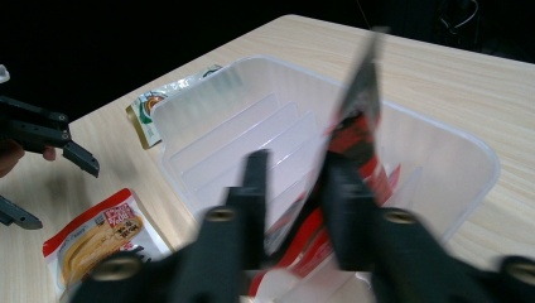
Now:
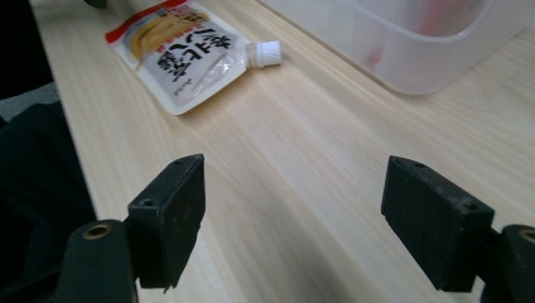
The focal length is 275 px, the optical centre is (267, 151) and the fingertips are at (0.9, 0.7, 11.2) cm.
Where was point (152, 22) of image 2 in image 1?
[88, 232]
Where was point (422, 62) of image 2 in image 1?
out of view
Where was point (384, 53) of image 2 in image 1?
out of view
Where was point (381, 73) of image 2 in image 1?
out of view
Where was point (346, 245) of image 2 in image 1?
out of view
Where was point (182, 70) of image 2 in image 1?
out of view
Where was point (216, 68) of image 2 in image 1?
out of view
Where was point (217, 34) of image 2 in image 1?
[143, 257]
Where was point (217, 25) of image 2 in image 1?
[148, 237]
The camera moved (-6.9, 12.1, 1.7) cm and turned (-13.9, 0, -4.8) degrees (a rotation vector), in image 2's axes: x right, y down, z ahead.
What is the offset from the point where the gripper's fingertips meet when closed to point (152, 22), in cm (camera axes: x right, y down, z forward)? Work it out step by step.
Match in image 1: (88, 232)
Lens distortion: small
Corrected for the turn = (88, 232) rotated by (13.9, 0, 4.8) degrees = (91, 149)
Shift in y = 149 - 22 = 127 px
Pixels from centre = 149 - 151 = -2 px
Depth = (focal length * move down - pixels from centre * move ahead) / shift = (275 * 12.1 - (-2) * 1.7) / 127 = (3327.5 - (-3.4)) / 127 = 3330.9 / 127 = 26.2 cm
Right of the camera: about -11.1 cm
Down from the camera: about -12.4 cm
From the fingertips = (right, down, depth) - fingertips = (-11.1, -12.4, 26.2) - (0.9, 0.7, 11.2) = (-12.0, -13.1, 15.0) cm
Between the fingers? no
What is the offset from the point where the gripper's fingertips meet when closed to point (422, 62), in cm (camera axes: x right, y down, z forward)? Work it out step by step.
Match in image 1: out of view, so can't triangulate
Estimated depth: about 14.8 cm
Right of the camera = (x - centre x) * depth / focal length = (422 - 267) * 14.8 / 275 = 8.3 cm
Down from the camera = (y - centre y) * depth / focal length = (62 - 151) * 14.8 / 275 = -4.8 cm
From the fingertips = (right, down, depth) - fingertips = (8.3, -4.8, 14.8) - (0.9, 0.7, 11.2) = (7.4, -5.5, 3.6) cm
Between the fingers? no
